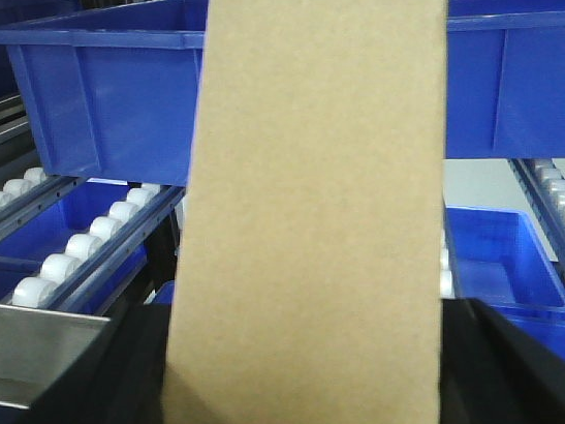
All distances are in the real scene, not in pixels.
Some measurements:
The segment joining pixel (57, 305) and pixel (240, 19) has a length of 40.2 centimetres.
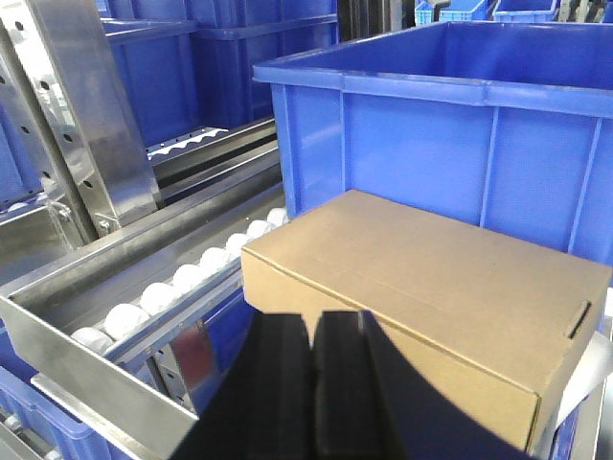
The segment joining pixel (241, 44) and pixel (546, 272) has a length of 62.1 centimetres.
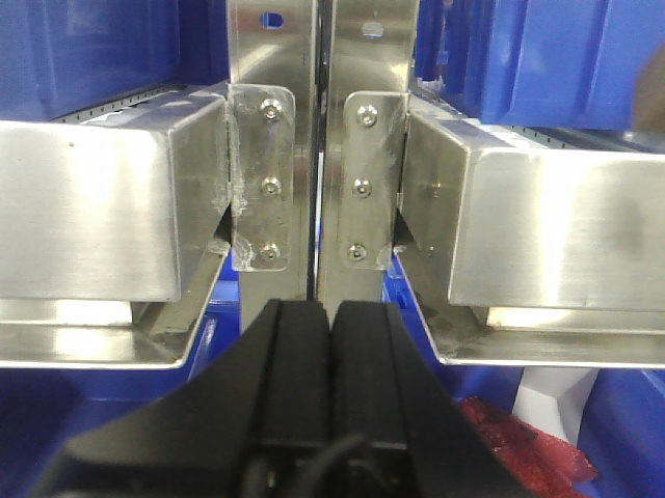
The segment joining pixel (237, 102) and pixel (278, 53) has a length of 3.7 centimetres.
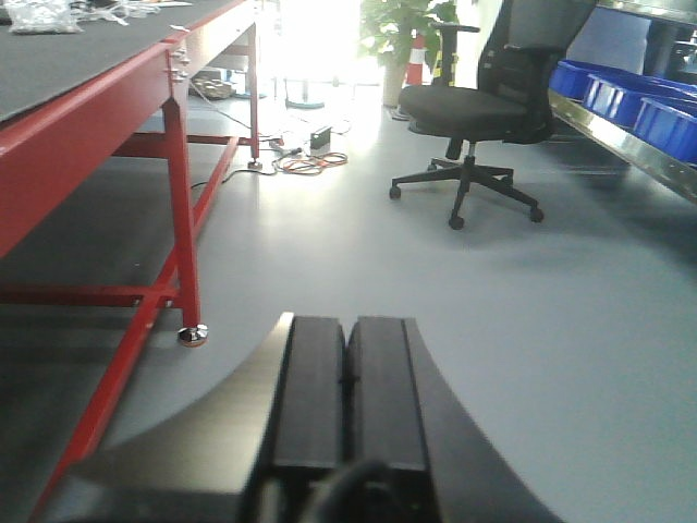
The segment joining pixel (407, 100) and pixel (638, 254) has a length of 105.8 centimetres.
